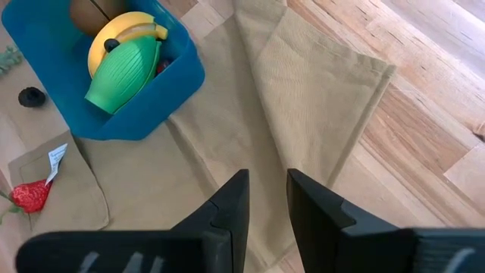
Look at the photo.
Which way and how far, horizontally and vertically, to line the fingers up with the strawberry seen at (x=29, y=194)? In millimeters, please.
234 millimetres to the left, 87 millimetres down
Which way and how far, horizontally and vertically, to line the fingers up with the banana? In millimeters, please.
131 millimetres to the left, 76 millimetres up
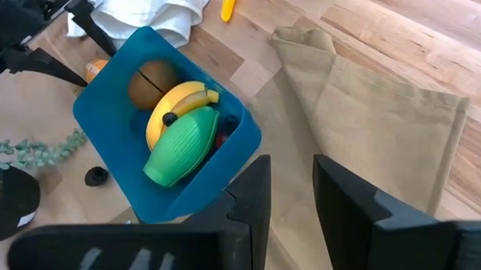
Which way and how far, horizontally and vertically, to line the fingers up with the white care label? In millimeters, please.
309 millimetres to the left, 180 millimetres down
